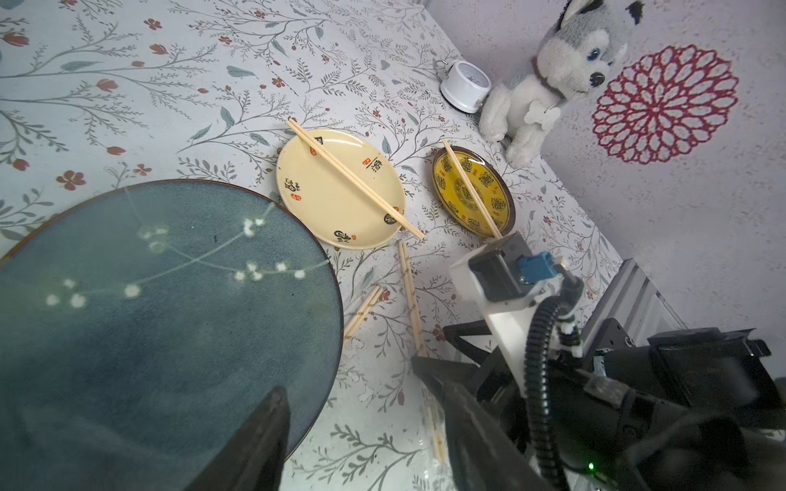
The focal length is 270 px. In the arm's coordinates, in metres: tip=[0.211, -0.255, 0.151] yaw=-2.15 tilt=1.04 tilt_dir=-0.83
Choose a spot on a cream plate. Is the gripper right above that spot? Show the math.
Cream plate: pixel (342, 217)
Where the gripper would land: (298, 405)
Error right in the picture ≈ 0.023 m
Error up in the picture ≈ 0.166 m
Picture right, in the arm's axes = (cos(yaw), sin(yaw)) = (cos(-2.15), sin(-2.15)) = (-0.547, -0.837)
Picture up, in the arm's axes = (-sin(yaw), cos(yaw)) = (0.837, -0.547)
Move = error right * picture right + error up * picture up = 0.023 * (-0.547, -0.837) + 0.166 * (0.837, -0.547) = (0.126, -0.110) m
New position = tip + move = (0.211, -0.255) + (0.126, -0.110) = (0.337, -0.365) m
Distance to move = sqrt(0.126^2 + (-0.110)^2) = 0.167 m
Lined up (within 0.02 m)? 0.167 >= 0.02, so no
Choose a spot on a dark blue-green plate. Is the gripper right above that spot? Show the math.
Dark blue-green plate: pixel (170, 297)
Where the gripper would land: (298, 405)
Error right in the picture ≈ -0.100 m
Error up in the picture ≈ 0.062 m
Picture right, in the arm's axes = (cos(yaw), sin(yaw)) = (cos(-2.15), sin(-2.15)) = (-0.547, -0.837)
Picture up, in the arm's axes = (-sin(yaw), cos(yaw)) = (0.837, -0.547)
Move = error right * picture right + error up * picture up = -0.100 * (-0.547, -0.837) + 0.062 * (0.837, -0.547) = (0.107, 0.050) m
New position = tip + move = (0.211, -0.255) + (0.107, 0.050) = (0.318, -0.205) m
Distance to move = sqrt(0.107^2 + 0.050^2) = 0.118 m
Lined up (within 0.02 m)? 0.118 >= 0.02, so no
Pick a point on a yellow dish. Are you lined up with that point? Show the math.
Yellow dish: pixel (454, 195)
Where the gripper would land: (298, 405)
Error right in the picture ≈ 0.196 m
Error up in the picture ≈ 0.259 m
Picture right, in the arm's axes = (cos(yaw), sin(yaw)) = (cos(-2.15), sin(-2.15)) = (-0.547, -0.837)
Picture up, in the arm's axes = (-sin(yaw), cos(yaw)) = (0.837, -0.547)
Move = error right * picture right + error up * picture up = 0.196 * (-0.547, -0.837) + 0.259 * (0.837, -0.547) = (0.110, -0.306) m
New position = tip + move = (0.211, -0.255) + (0.110, -0.306) = (0.321, -0.561) m
Distance to move = sqrt(0.110^2 + (-0.306)^2) = 0.325 m
Lined up (within 0.02 m)? 0.325 >= 0.02, so no
